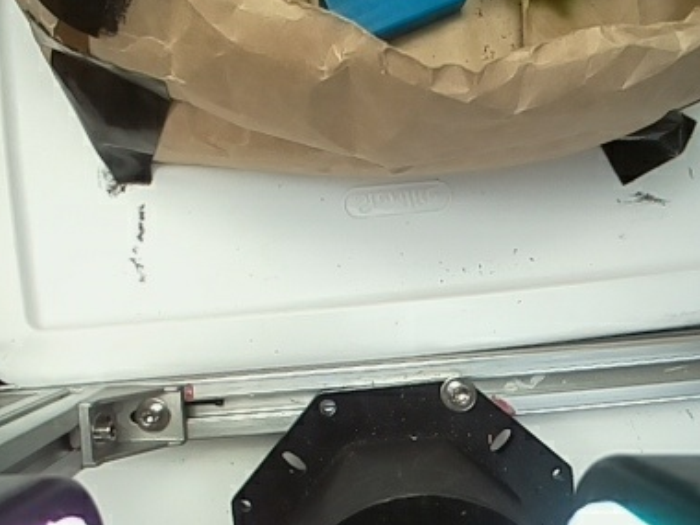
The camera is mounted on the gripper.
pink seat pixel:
Not in frame
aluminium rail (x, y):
column 588, row 385
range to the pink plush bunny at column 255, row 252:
No pink plush bunny in view
